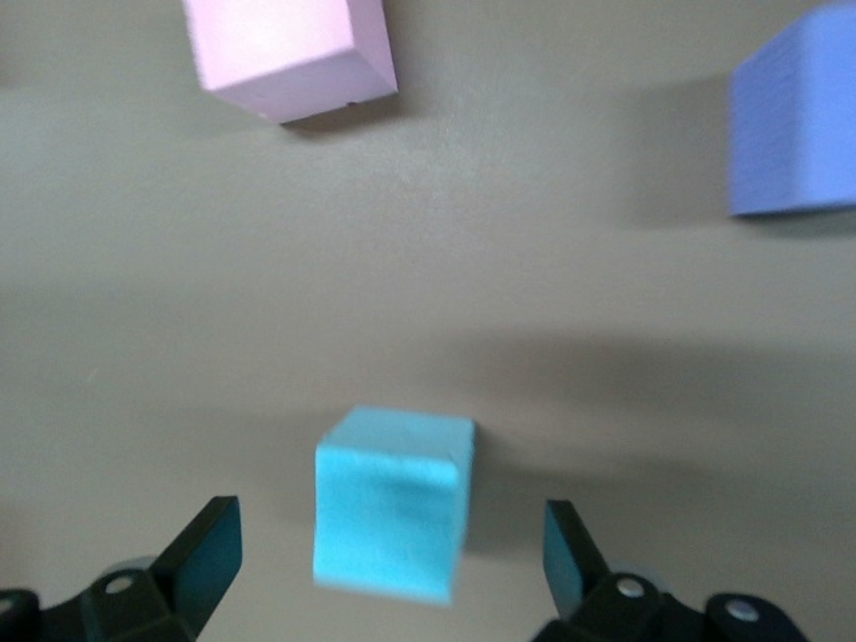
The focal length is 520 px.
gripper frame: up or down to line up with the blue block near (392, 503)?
It's down.
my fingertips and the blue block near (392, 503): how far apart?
It's 5.3 centimetres.
